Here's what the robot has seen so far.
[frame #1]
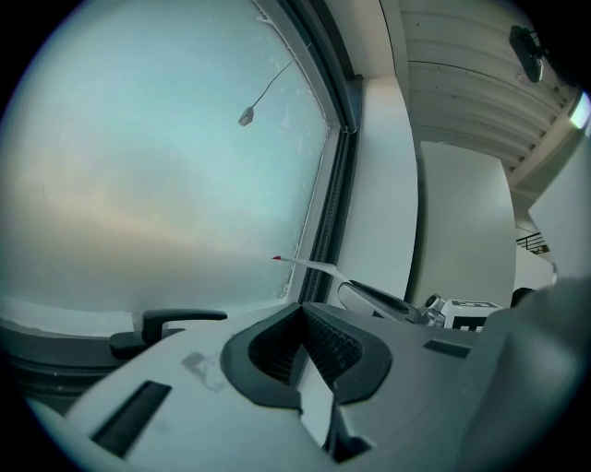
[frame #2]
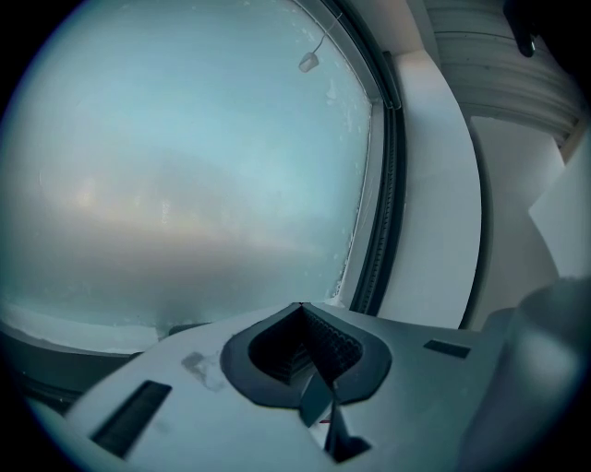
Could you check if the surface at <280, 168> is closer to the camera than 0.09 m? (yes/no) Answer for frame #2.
no

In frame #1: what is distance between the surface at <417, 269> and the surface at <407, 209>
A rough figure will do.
I'd say 0.21 m.

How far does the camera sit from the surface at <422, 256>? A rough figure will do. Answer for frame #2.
0.33 m.

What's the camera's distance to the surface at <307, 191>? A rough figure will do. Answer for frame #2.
I'd estimate 0.23 m.

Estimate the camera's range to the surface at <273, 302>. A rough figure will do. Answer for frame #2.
Around 0.21 m.

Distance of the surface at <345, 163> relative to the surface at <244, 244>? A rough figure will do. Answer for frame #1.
roughly 0.48 m

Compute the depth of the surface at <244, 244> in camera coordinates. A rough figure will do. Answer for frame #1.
It's 0.28 m away.

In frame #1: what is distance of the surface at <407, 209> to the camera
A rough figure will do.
That's 0.41 m.

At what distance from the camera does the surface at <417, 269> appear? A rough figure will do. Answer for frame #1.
The surface at <417, 269> sits about 0.36 m away.

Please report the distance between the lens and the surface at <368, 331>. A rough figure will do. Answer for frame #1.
I'd say 0.06 m.

